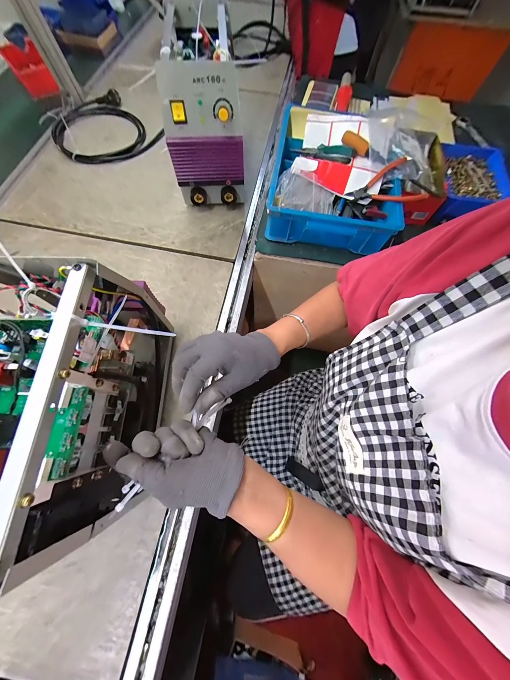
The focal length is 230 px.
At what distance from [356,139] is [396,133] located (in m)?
0.105

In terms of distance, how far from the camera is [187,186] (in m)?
0.512

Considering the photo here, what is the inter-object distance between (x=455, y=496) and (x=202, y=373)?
0.250m

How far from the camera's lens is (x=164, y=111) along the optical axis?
0.407 m

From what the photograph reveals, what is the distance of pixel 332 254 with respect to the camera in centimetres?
53.1

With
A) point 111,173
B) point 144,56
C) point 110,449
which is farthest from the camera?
point 144,56

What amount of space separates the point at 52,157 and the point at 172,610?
1.012m

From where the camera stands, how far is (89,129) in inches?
25.98

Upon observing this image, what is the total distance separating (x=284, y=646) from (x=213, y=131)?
1.175 meters

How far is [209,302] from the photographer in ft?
1.615

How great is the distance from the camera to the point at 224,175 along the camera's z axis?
0.502 meters

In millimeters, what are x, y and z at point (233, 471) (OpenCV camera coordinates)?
(-24, 141, 243)

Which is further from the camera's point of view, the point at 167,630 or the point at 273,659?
the point at 273,659

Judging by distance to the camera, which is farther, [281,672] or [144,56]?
[144,56]

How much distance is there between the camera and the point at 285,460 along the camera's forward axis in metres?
0.528

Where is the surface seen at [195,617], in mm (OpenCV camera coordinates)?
(-151, 698, 570)

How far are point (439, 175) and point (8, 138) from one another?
5.230ft

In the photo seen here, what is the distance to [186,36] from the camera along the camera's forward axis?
46.4 centimetres

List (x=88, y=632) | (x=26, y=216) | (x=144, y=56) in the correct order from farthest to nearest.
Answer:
(x=144, y=56) → (x=26, y=216) → (x=88, y=632)

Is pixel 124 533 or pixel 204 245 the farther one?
pixel 204 245

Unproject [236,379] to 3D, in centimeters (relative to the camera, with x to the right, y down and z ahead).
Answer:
(-2.4, 5.0, 28.6)

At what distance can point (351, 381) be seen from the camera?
0.951 feet

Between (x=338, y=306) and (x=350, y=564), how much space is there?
1.148 feet
